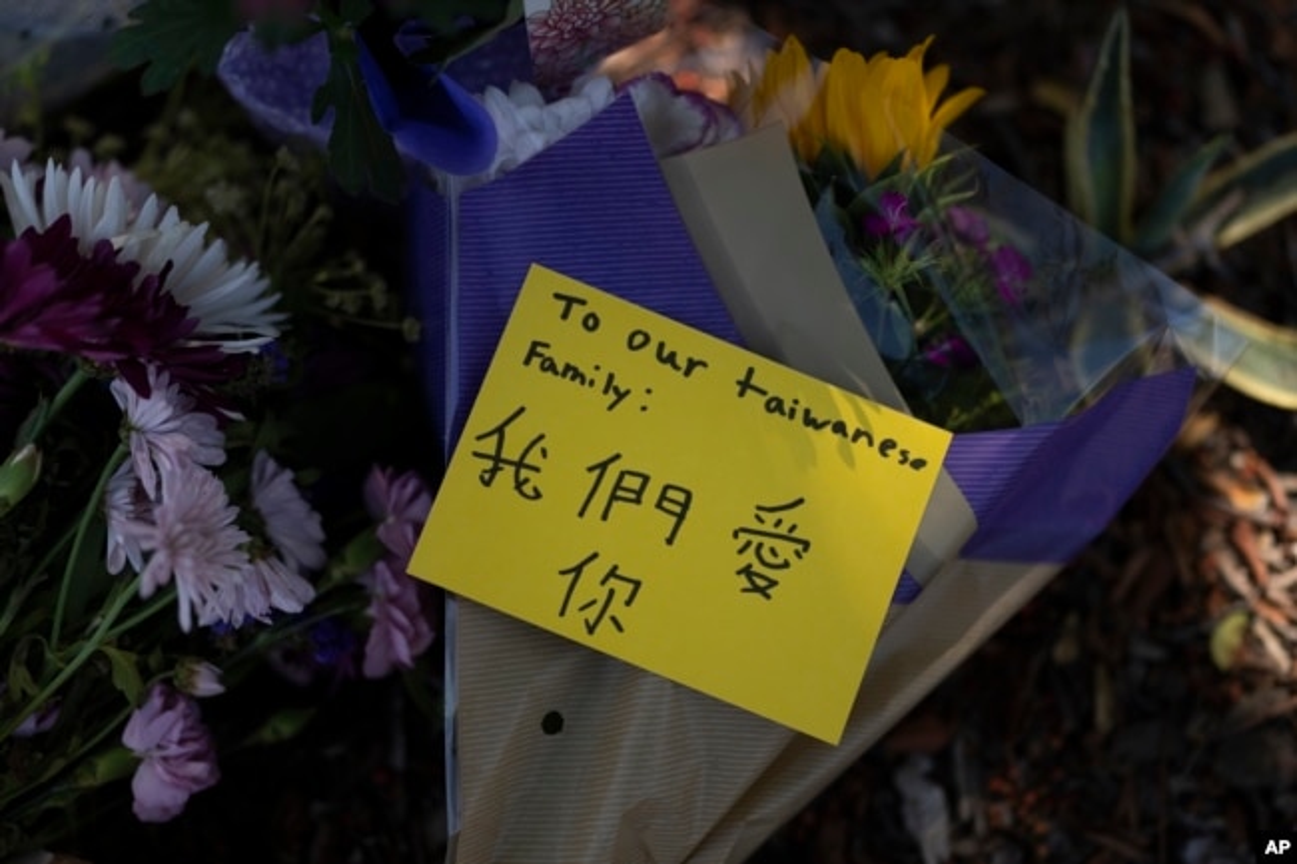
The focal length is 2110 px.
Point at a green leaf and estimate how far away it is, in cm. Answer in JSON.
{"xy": [1104, 140], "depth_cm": 96.6}
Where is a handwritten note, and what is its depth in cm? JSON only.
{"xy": [679, 503], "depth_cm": 75.3}
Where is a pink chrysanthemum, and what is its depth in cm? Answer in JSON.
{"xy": [196, 549], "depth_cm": 68.3}
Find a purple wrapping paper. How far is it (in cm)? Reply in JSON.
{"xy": [669, 278], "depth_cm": 76.1}
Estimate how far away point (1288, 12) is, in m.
1.105
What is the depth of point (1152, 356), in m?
0.787
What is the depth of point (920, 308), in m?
0.789
